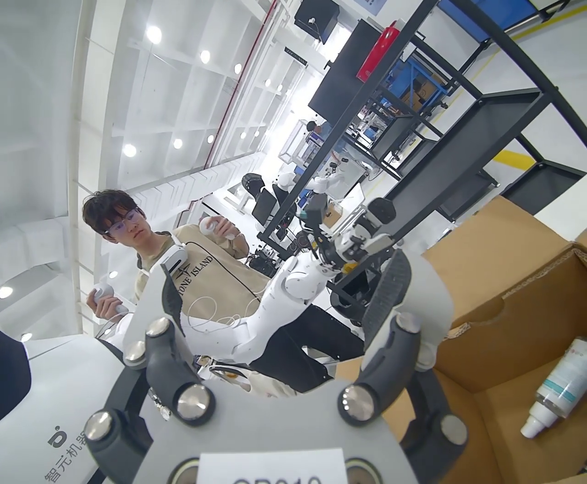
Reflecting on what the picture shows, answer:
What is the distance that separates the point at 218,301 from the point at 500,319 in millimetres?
797

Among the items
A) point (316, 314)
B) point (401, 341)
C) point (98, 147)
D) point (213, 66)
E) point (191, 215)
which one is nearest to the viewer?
point (401, 341)

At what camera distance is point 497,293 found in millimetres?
246

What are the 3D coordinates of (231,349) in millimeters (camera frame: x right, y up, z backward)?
(-153, -293, -601)

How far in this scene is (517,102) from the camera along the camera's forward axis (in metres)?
0.51

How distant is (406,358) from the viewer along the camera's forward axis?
0.07 metres

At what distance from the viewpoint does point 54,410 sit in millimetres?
272

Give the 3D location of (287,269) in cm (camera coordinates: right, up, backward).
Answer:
(-0.3, -6.8, -52.9)

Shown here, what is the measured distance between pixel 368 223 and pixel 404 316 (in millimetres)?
394

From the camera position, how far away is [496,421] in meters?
0.29

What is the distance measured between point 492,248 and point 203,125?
202.75 inches

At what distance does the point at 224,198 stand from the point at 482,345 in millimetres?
5548

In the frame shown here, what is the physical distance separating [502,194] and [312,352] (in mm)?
1069

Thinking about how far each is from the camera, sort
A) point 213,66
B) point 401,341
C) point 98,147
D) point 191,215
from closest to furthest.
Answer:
1. point 401,341
2. point 98,147
3. point 213,66
4. point 191,215

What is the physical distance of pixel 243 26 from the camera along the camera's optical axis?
3.73 metres

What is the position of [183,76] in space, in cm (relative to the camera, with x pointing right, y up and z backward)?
(-170.0, 268.6, -346.4)

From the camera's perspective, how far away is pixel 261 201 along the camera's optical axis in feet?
5.34

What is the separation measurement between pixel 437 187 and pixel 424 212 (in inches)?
3.27

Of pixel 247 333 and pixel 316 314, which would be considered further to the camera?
pixel 316 314

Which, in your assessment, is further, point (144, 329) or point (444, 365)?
point (444, 365)

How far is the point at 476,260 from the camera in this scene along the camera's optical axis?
10.59 inches

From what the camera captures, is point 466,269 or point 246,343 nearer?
point 466,269

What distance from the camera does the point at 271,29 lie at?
385.1 centimetres
